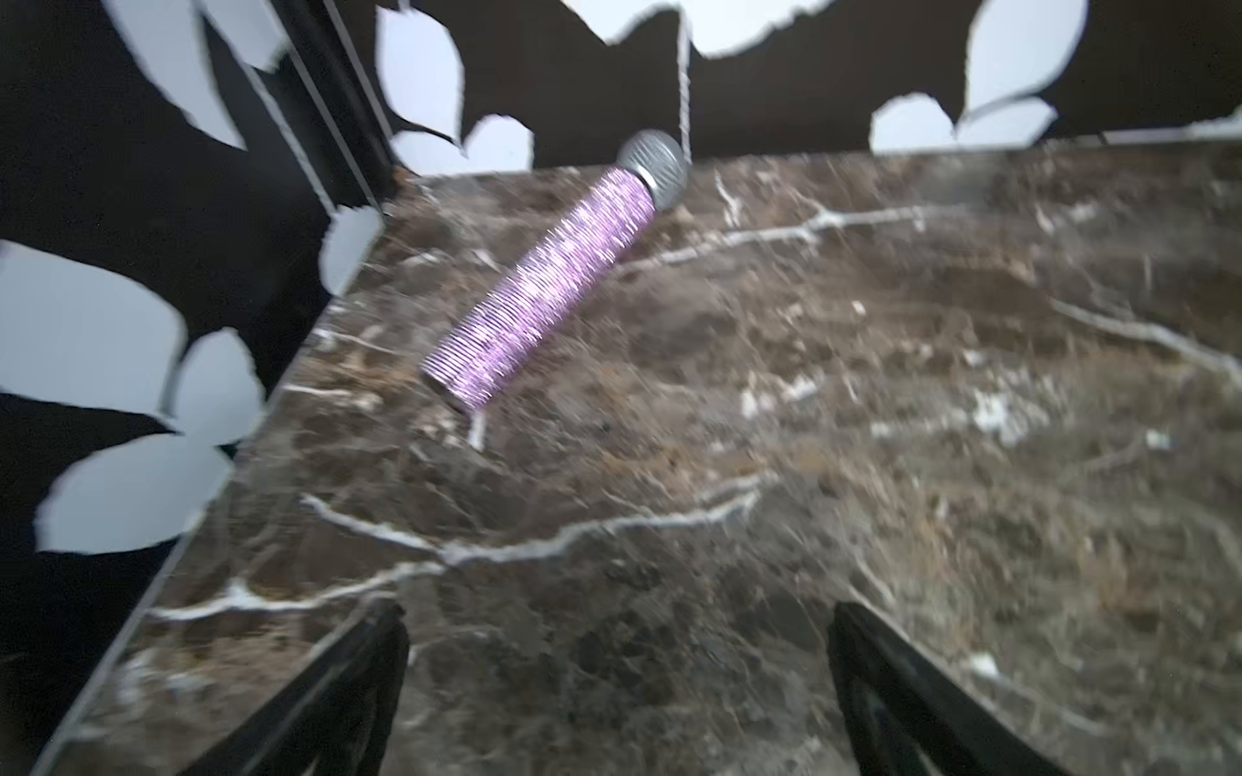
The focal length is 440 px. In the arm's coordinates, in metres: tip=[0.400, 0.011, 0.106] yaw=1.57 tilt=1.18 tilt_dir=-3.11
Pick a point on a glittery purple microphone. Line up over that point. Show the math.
Glittery purple microphone: pixel (544, 296)
Where the gripper would land: (631, 686)
Offset right in the picture ≈ -0.041 m
Offset up in the picture ≈ 0.171 m
Picture right, in the arm's axes = (cos(yaw), sin(yaw)) = (cos(1.57), sin(1.57)) = (0.001, 1.000)
Picture up, in the arm's axes = (-sin(yaw), cos(yaw)) = (-1.000, 0.001)
Move = offset right × picture right + offset up × picture up = -0.041 × (0.001, 1.000) + 0.171 × (-1.000, 0.001) = (-0.171, -0.041) m
Goal = tip + move = (0.400, 0.011) + (-0.171, -0.041) = (0.229, -0.030) m
Length of the move = √((-0.171)² + (-0.041)²) = 0.176 m
Lined up before the move (within 0.02 m)? 0.176 ≥ 0.02, so no
